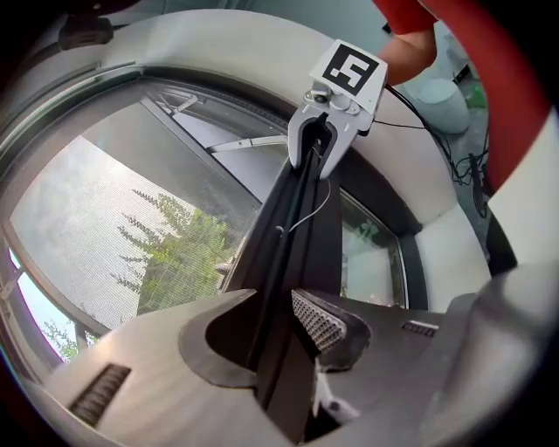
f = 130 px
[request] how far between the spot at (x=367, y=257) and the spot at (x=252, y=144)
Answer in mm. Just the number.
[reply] 815
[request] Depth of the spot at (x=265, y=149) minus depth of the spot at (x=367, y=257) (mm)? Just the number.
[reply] -262
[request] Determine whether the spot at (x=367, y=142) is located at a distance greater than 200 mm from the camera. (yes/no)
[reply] Yes
